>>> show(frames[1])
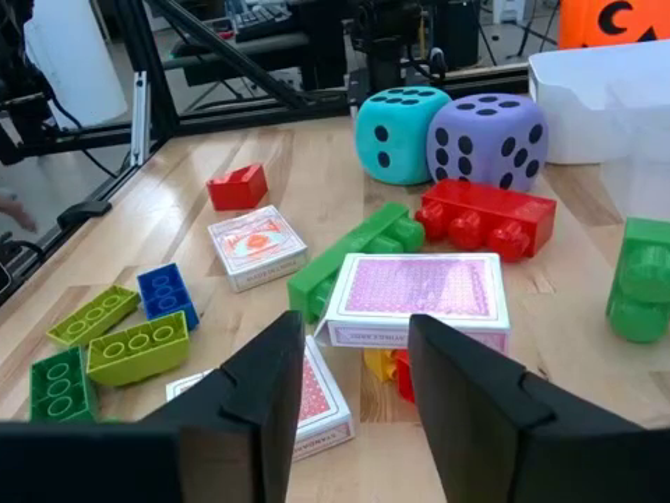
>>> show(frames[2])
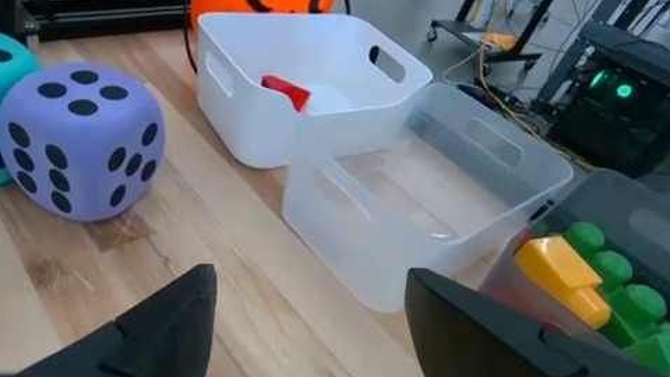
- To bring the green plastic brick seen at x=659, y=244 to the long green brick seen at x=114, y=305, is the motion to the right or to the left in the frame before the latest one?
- left
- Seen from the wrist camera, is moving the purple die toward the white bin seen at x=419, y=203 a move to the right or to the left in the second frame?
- right
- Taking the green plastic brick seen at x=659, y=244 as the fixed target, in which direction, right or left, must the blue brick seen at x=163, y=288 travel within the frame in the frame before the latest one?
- right
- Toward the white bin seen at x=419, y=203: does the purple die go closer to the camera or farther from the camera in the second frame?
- farther
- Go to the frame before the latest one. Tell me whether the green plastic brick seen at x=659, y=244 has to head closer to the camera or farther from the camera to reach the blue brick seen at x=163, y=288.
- farther
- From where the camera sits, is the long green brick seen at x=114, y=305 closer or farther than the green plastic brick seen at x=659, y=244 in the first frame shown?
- farther
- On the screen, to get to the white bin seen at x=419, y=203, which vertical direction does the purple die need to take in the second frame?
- down
